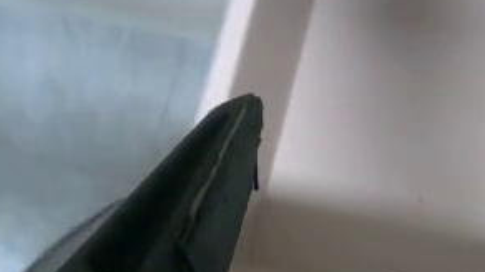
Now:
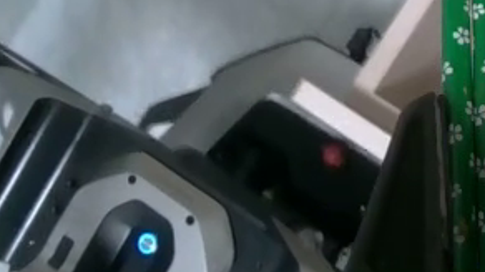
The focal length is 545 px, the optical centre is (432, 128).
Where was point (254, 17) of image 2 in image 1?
[62, 188]
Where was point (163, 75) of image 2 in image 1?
out of view
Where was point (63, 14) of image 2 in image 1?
out of view
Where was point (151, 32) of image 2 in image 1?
out of view
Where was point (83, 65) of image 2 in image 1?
out of view
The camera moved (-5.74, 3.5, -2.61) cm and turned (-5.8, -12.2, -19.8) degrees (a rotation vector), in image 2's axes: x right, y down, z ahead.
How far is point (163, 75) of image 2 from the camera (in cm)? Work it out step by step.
In image 1: out of view, so can't triangulate
Estimated depth: about 104.1 cm
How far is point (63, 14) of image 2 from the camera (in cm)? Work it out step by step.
In image 1: out of view, so can't triangulate
Estimated depth: about 109.0 cm
